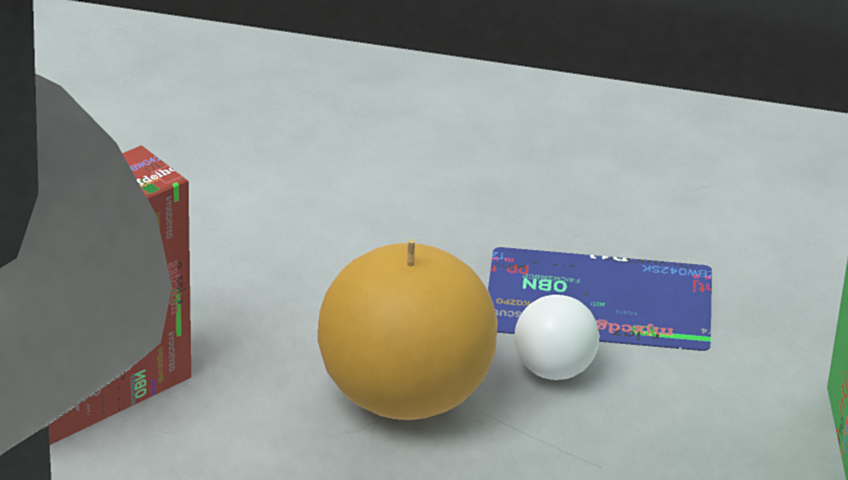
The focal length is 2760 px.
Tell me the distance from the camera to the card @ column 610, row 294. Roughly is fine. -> 1.06 meters
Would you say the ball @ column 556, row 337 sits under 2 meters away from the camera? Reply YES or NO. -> YES
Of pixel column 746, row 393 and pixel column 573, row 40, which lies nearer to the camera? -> pixel column 573, row 40
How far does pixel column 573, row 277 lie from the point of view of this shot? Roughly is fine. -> 1.07 meters
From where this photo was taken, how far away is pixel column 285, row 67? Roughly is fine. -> 1.19 meters
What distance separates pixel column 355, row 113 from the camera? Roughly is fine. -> 1.16 meters
